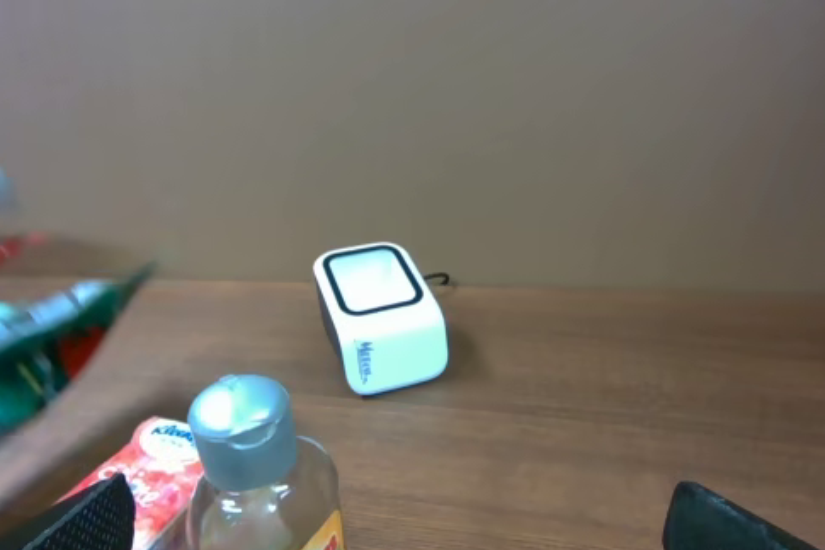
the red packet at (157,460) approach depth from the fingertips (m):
0.109
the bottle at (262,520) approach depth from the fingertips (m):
0.058
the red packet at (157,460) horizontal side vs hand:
left
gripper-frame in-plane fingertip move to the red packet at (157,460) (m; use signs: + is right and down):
(-0.101, 0.083)
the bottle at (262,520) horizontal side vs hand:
left
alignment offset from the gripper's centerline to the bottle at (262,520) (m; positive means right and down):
(-0.043, 0.063)
